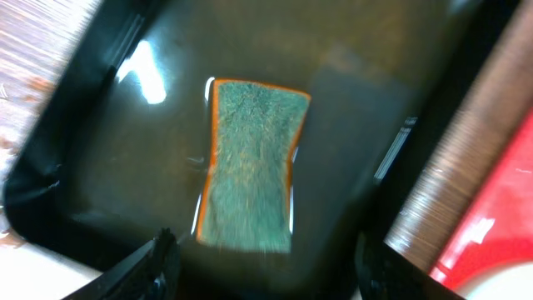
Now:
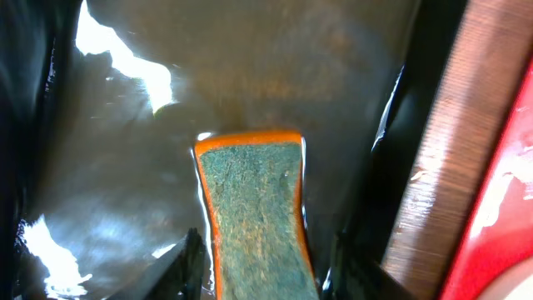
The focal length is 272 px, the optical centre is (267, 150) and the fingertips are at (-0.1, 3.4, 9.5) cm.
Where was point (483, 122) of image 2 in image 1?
[491, 138]
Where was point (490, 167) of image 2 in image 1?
[490, 178]
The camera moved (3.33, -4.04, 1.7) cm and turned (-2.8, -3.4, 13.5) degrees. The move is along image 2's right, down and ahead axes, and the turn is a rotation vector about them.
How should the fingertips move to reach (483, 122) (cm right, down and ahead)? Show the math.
Same point in image 1: (491, 138)
Lens distortion: small
With the camera's turn undone = (491, 138) rotated by (2.8, 3.4, -13.5) degrees = (510, 67)
Shift in y = 67 - 122 = -55 px
Pixels from centre = 67 - 150 = -83 px
Depth = (focal length * move down - pixels from centre * move ahead) / shift = (272 * (-4.04) - (-83) * 1.7) / (-55) = (-1098.88 - (-141.1)) / (-55) = -957.78 / (-55) = 17.4 cm
Right of the camera ~ 14.0 cm
Down from the camera ~ -1.8 cm
From the fingertips = (right, down, depth) - fingertips = (14.0, -1.8, 17.4) - (-0.1, 3.4, 9.5) = (14.1, -5.2, 7.9) cm
Between the fingers? no
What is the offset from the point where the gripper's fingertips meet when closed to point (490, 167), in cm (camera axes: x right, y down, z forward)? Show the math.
Same point in image 1: (490, 178)
Lens distortion: small
With the camera's turn undone = (490, 178) rotated by (2.8, 3.4, -13.5) degrees = (517, 108)
Shift in y = 108 - 167 = -59 px
Pixels from centre = 108 - 150 = -42 px
Depth = (focal length * move down - pixels from centre * move ahead) / shift = (272 * (-4.04) - (-42) * 1.7) / (-59) = (-1098.88 - (-71.4)) / (-59) = -1027.48 / (-59) = 17.4 cm
Right of the camera ~ 14.5 cm
Down from the camera ~ 1.1 cm
From the fingertips = (right, down, depth) - fingertips = (14.5, 1.1, 17.4) - (-0.1, 3.4, 9.5) = (14.6, -2.3, 7.9) cm
Between the fingers? no
